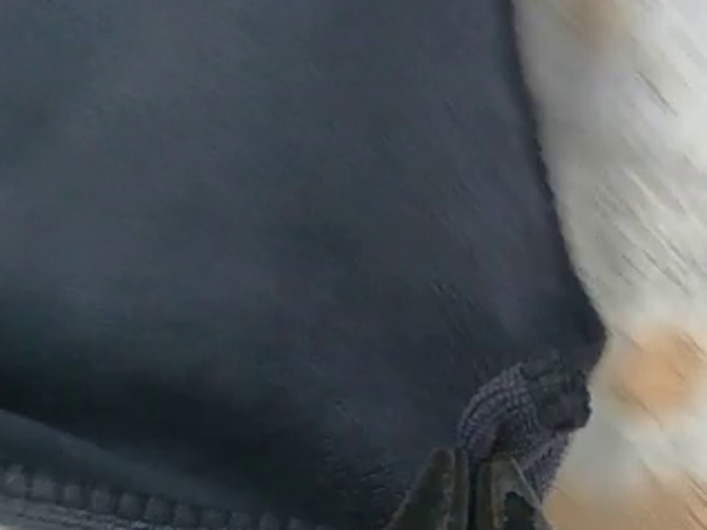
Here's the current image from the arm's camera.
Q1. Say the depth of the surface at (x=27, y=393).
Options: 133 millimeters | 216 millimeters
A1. 216 millimeters

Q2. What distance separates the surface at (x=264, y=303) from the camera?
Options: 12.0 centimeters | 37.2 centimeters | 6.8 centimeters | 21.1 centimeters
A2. 21.1 centimeters

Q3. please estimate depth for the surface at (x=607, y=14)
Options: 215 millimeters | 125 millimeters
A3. 215 millimeters

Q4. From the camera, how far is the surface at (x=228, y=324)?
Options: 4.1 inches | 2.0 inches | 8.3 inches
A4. 8.3 inches

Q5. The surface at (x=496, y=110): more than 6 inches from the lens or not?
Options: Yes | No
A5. Yes

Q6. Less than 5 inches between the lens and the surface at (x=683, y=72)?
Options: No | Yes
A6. No

